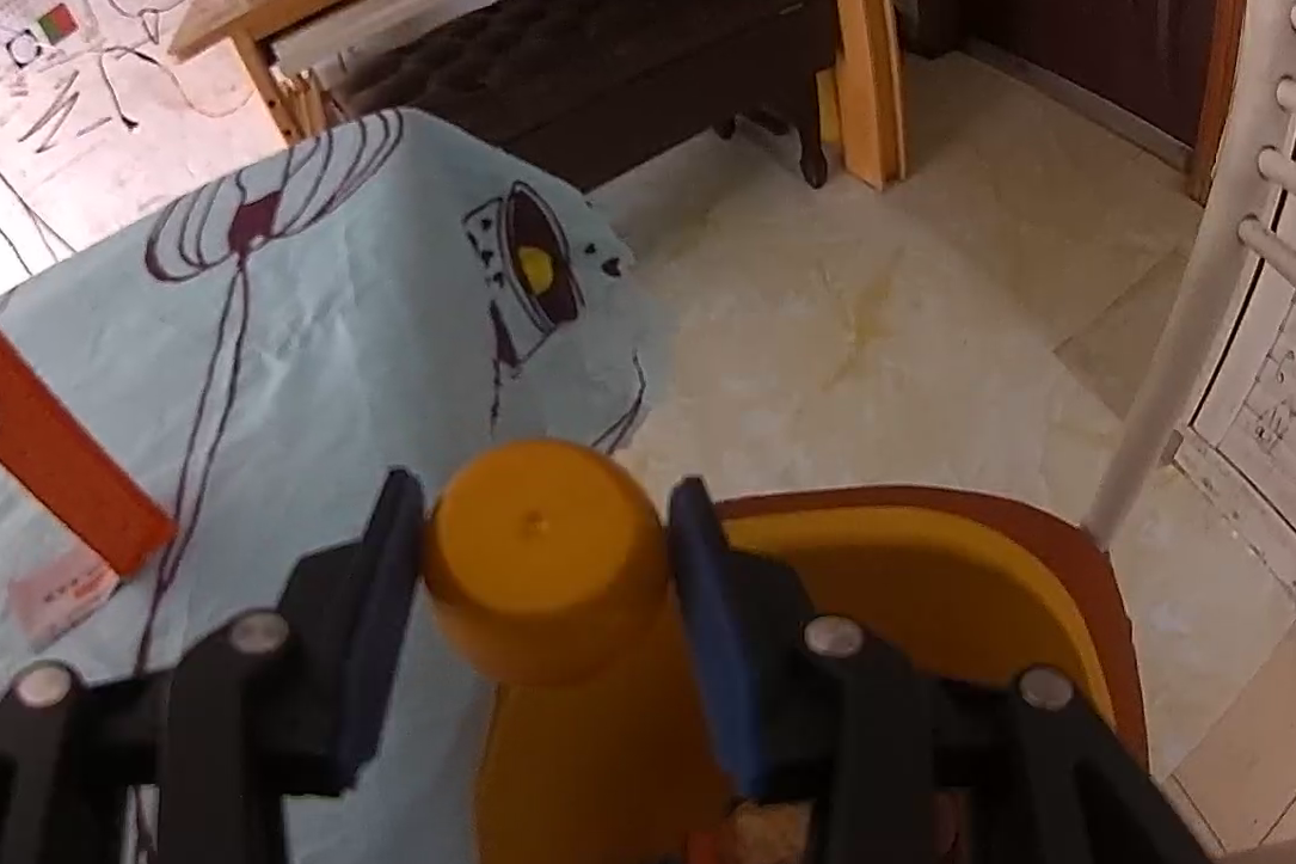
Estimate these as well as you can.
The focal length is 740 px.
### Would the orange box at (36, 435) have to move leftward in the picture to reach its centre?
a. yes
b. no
b

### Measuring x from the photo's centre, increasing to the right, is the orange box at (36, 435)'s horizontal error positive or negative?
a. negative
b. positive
a

